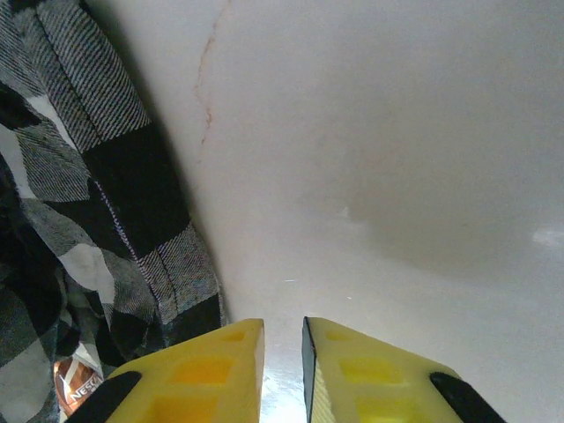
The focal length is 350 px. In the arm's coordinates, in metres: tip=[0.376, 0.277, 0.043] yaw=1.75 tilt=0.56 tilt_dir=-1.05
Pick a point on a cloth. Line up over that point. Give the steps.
Cloth: at (124, 303)
Spot straight below the gripper: (328, 272)
Error right in the picture ~ -0.107 m
Error up in the picture ~ -0.069 m
Picture right, in the arm's axes = (cos(yaw), sin(yaw)) = (cos(1.75), sin(1.75)) = (-0.178, 0.984)
Picture up, in the arm's axes = (-sin(yaw), cos(yaw)) = (-0.984, -0.178)
Move = error right * picture right + error up * picture up = -0.107 * (-0.178, 0.984) + (-0.069) * (-0.984, -0.178) = (0.087, -0.093) m
Target = tip + move = (0.376, 0.277) + (0.087, -0.093) = (0.463, 0.184) m
Length of the move = sqrt(0.087**2 + (-0.093)**2) = 0.127 m
Lined up already (within 0.02 m)? 0.127 >= 0.02, so no
